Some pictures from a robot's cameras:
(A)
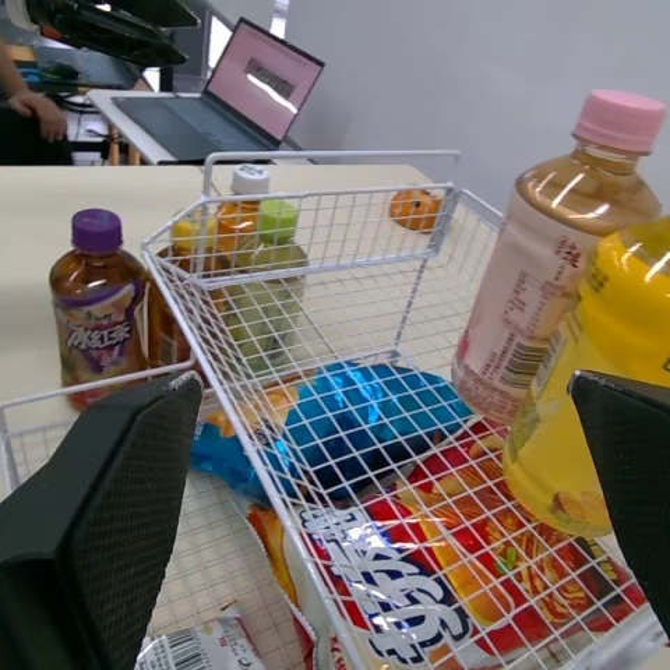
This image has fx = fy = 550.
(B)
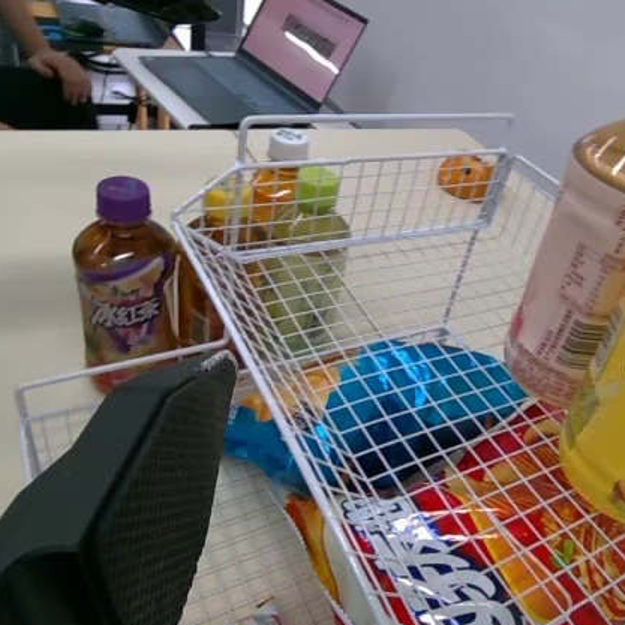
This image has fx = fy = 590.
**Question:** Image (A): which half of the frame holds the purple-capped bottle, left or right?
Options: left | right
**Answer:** left

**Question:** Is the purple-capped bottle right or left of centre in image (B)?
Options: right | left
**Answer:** left

